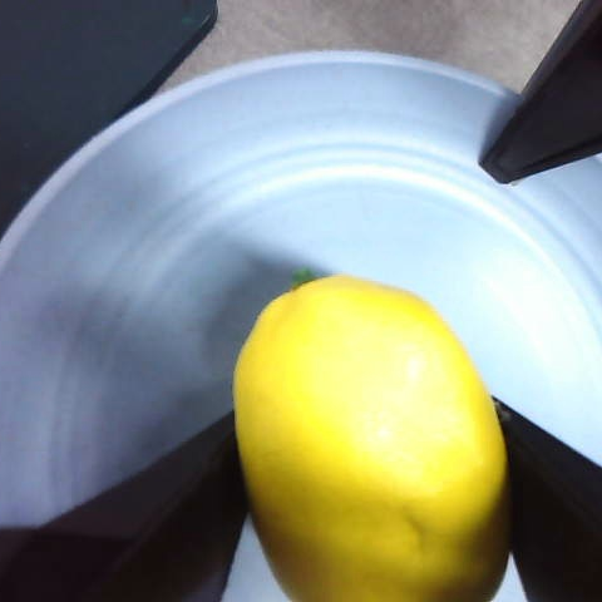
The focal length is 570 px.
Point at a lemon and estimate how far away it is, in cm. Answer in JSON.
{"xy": [369, 439], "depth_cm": 9.1}
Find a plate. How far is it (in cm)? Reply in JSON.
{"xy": [463, 226], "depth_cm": 21.1}
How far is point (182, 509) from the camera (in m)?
0.088
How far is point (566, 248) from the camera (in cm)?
20.8
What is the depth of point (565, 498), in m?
0.090
